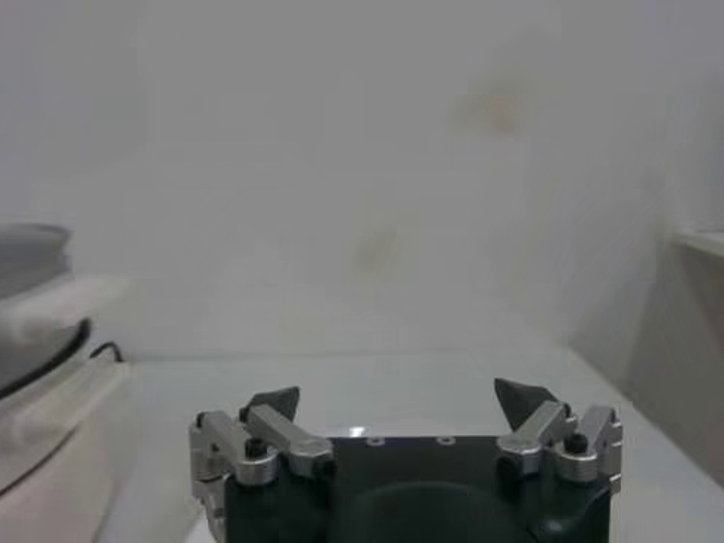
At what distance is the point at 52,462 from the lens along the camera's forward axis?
315 mm

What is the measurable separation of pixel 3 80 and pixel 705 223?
901mm

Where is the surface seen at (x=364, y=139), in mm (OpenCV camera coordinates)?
(4, -163, 604)

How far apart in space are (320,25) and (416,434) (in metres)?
0.467

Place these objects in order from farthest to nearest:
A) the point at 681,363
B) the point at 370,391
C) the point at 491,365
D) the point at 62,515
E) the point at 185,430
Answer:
the point at 681,363
the point at 491,365
the point at 370,391
the point at 185,430
the point at 62,515

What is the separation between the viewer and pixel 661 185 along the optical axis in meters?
0.629

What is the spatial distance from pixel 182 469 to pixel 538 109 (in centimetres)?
56.4

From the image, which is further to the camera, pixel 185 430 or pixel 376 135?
pixel 376 135

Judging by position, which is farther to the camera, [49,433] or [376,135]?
[376,135]

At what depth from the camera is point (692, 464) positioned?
41.2 cm

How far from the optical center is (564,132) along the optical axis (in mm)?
609

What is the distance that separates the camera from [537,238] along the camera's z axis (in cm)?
64.1

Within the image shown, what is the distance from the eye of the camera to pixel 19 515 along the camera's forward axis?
0.948 feet

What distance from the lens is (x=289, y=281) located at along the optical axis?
0.644 m

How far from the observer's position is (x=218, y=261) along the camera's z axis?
63.5 cm

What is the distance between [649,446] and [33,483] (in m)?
0.490

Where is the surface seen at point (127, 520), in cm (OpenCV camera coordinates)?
(-18.4, 19.5, 38.0)

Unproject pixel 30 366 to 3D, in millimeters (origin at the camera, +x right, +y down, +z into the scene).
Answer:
(-197, 57, 291)

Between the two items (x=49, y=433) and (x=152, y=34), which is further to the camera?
(x=152, y=34)

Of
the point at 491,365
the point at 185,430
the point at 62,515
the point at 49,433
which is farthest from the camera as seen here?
the point at 491,365

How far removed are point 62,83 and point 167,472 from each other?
459 mm

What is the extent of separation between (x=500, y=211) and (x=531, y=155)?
80 millimetres

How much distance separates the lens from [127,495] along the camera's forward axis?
409 mm
